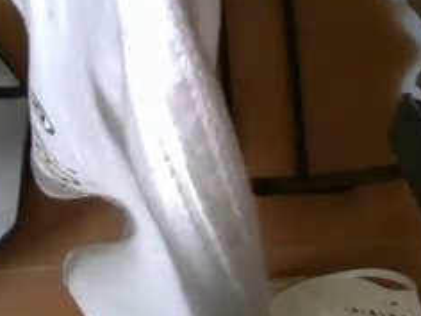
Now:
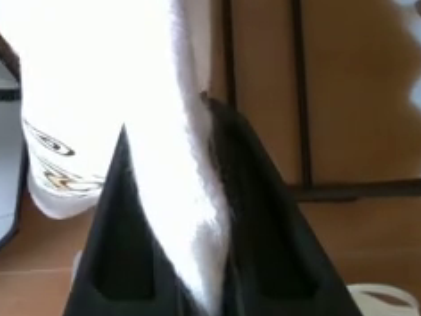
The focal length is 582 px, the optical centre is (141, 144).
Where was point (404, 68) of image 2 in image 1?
[395, 60]
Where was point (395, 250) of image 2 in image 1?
[391, 239]
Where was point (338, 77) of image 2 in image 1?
[331, 70]
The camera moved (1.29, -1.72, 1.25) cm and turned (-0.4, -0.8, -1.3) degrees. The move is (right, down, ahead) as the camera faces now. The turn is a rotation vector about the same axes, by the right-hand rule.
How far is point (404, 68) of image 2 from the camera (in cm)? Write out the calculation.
Match in image 1: (395, 60)
Lens distortion: small
With the camera's turn undone = (395, 60) rotated by (0.4, 0.8, 1.3) degrees = (407, 61)
Disparity in y = 61 - 68 = -7 px, too small to triangulate
Estimated depth ≈ 135.2 cm
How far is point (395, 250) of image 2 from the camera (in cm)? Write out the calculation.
Match in image 1: (391, 239)
Lens distortion: small
With the camera's turn undone = (391, 239) rotated by (0.4, 0.8, 1.3) degrees = (398, 241)
Disparity in y = 241 - 250 = -9 px, too small to triangulate
Estimated depth ≈ 130.9 cm
